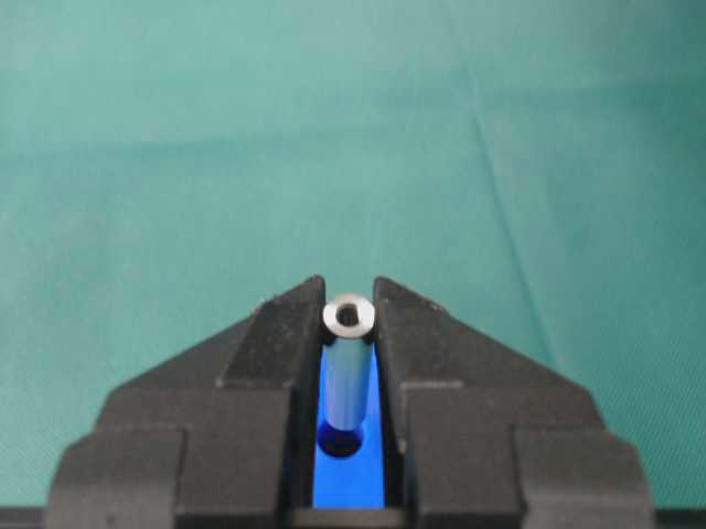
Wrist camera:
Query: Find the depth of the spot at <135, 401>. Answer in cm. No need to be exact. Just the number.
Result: 9
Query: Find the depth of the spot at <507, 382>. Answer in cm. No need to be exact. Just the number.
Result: 10
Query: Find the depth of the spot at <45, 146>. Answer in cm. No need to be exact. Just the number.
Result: 33
